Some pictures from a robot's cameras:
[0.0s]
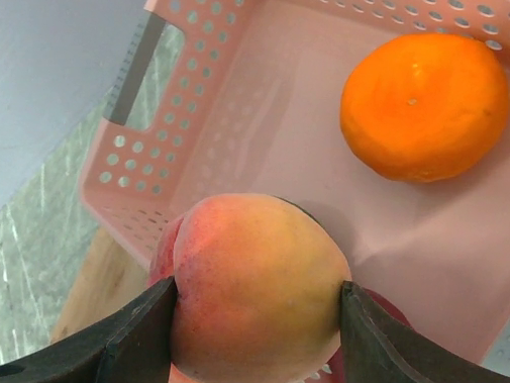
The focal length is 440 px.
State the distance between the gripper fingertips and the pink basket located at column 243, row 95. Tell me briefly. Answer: roughly 239 millimeters
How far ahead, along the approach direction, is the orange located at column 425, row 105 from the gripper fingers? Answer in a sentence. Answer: It's 103 millimeters.
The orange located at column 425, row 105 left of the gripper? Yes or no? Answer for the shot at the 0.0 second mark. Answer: no
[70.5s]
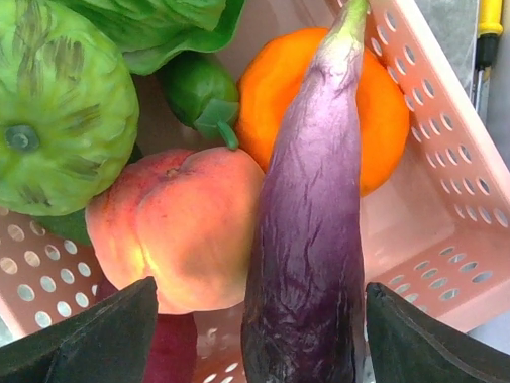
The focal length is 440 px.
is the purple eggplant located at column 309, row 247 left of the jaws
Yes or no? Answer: no
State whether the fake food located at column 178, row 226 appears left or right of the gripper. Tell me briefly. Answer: Left!
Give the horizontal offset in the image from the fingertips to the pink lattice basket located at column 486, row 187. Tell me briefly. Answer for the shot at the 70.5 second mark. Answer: Close to 89 millimeters to the right.
